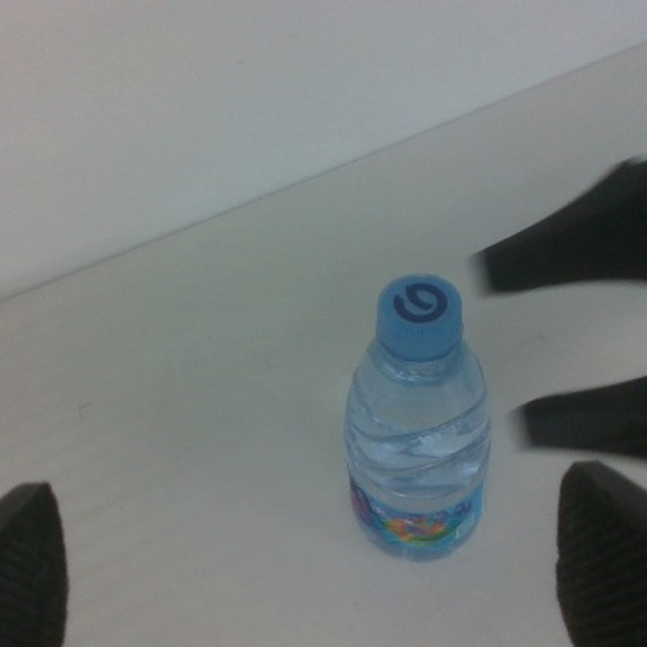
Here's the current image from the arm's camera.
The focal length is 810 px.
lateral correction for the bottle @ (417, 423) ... right
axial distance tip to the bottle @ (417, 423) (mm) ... 194
